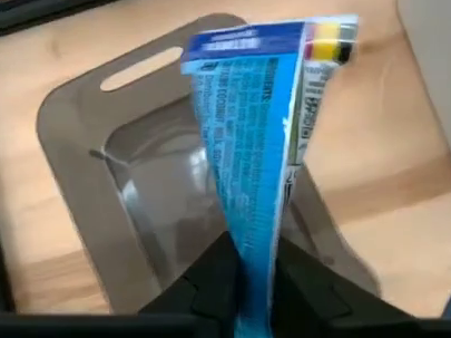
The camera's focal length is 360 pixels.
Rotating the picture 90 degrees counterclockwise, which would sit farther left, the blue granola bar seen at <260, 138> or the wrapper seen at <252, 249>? The blue granola bar
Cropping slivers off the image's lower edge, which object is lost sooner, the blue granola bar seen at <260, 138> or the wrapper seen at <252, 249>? The wrapper
